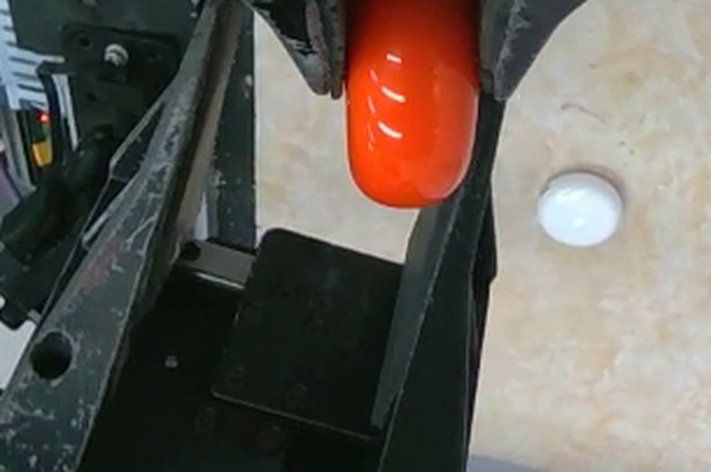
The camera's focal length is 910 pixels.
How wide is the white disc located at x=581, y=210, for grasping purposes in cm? roughly 4.8 cm
